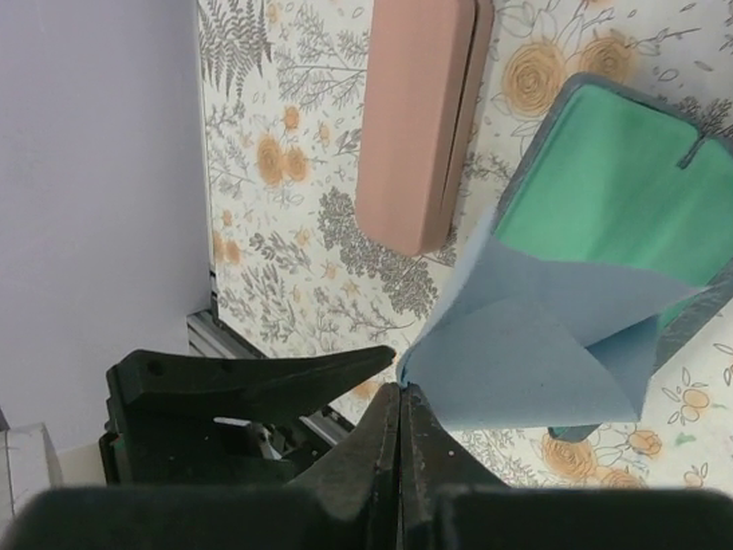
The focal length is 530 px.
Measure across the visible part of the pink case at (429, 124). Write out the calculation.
True size ≈ 7.3 cm
Endpoints: (363, 118), (470, 129)
Size in pixels = sqrt((470 - 363)^2 + (129 - 118)^2) = 108 px
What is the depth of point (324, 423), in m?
0.568
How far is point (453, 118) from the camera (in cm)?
31.5
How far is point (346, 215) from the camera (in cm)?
44.0
